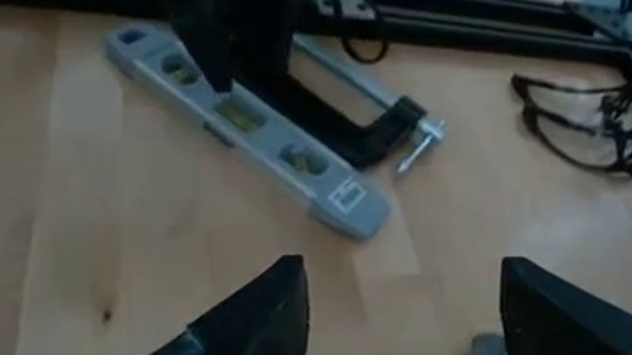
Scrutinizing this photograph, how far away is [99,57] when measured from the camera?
1.312 feet

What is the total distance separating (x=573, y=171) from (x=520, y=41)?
151mm

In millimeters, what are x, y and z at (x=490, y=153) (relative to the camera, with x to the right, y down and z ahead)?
(136, -18, 437)

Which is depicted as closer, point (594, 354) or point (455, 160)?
point (594, 354)

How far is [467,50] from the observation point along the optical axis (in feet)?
1.722

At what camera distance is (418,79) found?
476 mm

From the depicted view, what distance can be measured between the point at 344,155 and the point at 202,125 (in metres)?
0.095

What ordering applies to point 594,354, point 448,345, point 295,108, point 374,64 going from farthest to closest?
point 374,64 → point 295,108 → point 448,345 → point 594,354

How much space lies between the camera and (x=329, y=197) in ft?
1.157

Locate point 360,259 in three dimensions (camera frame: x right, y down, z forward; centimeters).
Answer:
(2.8, 4.9, 34.4)

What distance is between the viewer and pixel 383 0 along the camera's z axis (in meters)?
0.524

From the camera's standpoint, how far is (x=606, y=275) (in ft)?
1.262

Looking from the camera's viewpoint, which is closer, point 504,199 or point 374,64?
point 504,199

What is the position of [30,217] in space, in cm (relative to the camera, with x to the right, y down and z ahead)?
(-15.0, 2.1, 30.9)

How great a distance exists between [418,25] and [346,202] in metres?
0.224

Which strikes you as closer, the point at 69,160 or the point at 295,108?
the point at 69,160

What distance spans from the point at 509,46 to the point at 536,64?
3.2cm

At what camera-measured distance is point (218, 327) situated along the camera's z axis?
7.5 centimetres

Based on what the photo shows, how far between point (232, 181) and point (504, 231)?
0.187 metres

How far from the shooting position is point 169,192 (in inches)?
13.41

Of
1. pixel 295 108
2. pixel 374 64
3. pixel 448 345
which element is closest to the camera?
pixel 448 345

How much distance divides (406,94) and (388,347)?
0.221 metres

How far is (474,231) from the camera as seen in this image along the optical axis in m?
0.380
